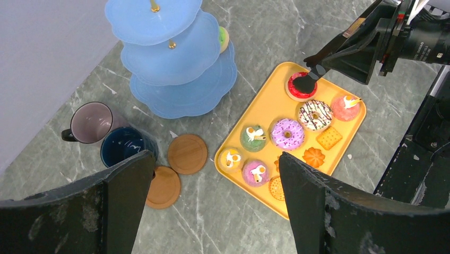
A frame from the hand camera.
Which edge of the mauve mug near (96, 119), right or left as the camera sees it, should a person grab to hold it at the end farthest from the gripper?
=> left
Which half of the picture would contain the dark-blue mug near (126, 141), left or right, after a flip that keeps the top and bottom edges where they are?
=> right
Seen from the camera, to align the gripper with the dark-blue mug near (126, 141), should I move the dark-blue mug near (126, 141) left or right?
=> right
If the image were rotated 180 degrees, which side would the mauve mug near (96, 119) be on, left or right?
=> right
